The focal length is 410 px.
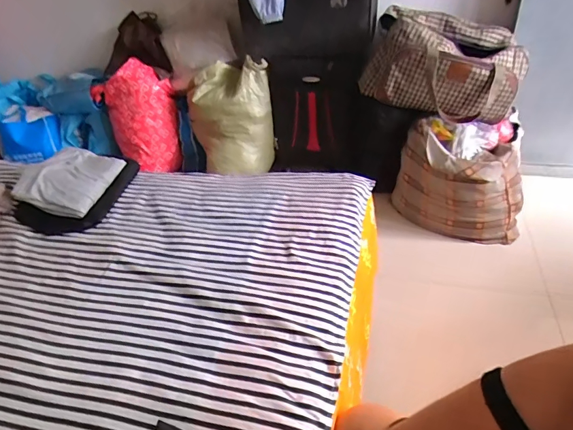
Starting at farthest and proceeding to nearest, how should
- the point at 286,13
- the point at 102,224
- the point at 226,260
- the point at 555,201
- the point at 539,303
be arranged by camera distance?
1. the point at 555,201
2. the point at 286,13
3. the point at 539,303
4. the point at 102,224
5. the point at 226,260

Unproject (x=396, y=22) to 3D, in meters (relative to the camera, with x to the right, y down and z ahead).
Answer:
(0.371, -0.651, 1.391)

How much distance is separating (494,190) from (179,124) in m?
1.277

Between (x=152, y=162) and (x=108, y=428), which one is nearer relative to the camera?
(x=108, y=428)

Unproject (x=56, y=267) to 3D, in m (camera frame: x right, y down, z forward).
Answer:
(-0.478, 0.108, 0.858)

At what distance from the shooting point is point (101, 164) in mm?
1037

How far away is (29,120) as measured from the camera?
1.872 m

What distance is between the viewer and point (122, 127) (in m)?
1.751

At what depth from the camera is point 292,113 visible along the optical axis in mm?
1688

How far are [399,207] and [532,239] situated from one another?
0.506m

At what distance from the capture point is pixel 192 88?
5.532 ft

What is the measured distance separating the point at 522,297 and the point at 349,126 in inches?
33.33

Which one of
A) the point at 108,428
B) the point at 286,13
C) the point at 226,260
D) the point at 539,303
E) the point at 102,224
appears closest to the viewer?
the point at 108,428

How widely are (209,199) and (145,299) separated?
31.4 centimetres

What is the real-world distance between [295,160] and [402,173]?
0.493 metres

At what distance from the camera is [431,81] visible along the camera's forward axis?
134.7cm

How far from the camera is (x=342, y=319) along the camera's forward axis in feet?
2.341

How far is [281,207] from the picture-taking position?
0.937 meters

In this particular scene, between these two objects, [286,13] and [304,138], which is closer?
[286,13]

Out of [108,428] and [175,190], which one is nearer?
[108,428]

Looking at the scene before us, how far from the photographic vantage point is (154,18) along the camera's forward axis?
5.784 ft

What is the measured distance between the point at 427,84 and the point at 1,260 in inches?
50.62

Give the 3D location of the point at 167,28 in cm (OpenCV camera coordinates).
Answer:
(-54.7, -85.2, 188.8)
